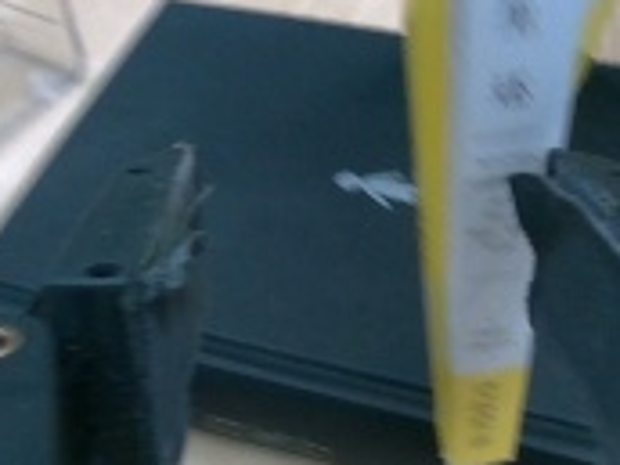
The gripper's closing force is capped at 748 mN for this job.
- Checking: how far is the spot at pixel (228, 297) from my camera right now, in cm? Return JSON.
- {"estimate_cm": 20.4}
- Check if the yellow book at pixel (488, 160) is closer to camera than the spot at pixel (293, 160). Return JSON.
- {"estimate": true}
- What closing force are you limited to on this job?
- Your closing force is limited to 748 mN.
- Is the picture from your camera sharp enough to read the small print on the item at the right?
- No, the image is too blurry for the small print to be read.
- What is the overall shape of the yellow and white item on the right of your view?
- Long, narrow and rectangular
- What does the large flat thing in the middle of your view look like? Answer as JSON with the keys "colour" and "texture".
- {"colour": "dark blue-green", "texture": "smooth"}
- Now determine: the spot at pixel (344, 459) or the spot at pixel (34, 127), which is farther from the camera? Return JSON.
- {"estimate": "spot at pixel (34, 127)"}
